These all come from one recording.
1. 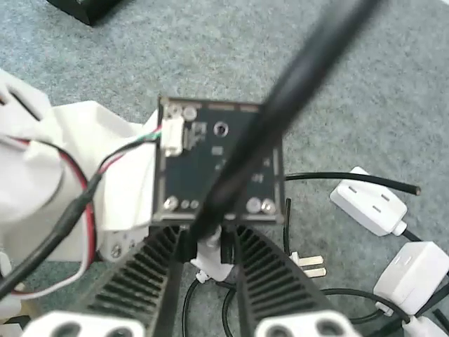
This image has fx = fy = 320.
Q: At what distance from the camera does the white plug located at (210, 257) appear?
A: Around 12.8 centimeters.
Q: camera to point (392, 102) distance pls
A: Around 29.1 centimeters.
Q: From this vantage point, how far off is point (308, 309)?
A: Around 7.8 centimeters.
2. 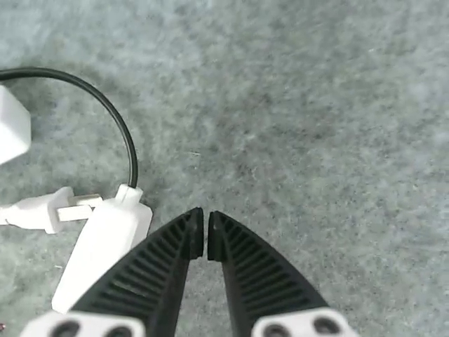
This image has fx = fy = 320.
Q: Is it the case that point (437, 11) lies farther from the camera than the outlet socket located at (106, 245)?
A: Yes.
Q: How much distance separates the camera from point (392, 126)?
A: Around 15.5 centimeters.
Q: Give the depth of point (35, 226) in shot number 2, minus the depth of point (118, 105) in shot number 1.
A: -12.5 centimeters.
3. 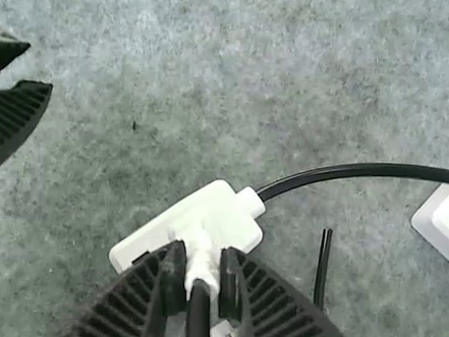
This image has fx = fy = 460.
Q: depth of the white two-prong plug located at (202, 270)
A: Around 11.9 centimeters.
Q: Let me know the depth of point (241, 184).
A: Around 17.3 centimeters.
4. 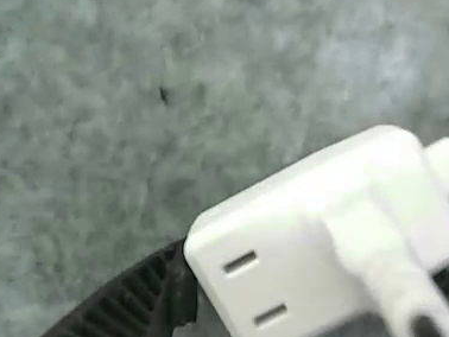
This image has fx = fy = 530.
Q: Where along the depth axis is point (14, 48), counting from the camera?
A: Around 12.1 centimeters.
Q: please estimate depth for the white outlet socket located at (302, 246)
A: Around 10.6 centimeters.
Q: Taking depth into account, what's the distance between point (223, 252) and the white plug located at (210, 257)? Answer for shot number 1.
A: Around 1.6 centimeters.
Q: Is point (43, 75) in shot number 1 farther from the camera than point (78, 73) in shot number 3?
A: Yes.
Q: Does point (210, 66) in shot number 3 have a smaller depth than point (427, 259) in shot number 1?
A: Yes.
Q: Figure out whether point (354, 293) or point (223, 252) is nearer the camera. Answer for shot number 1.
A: Point (223, 252).
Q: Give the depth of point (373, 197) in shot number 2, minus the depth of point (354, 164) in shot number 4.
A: 5.3 centimeters.
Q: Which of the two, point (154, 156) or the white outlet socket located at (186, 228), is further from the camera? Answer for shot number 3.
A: Point (154, 156).
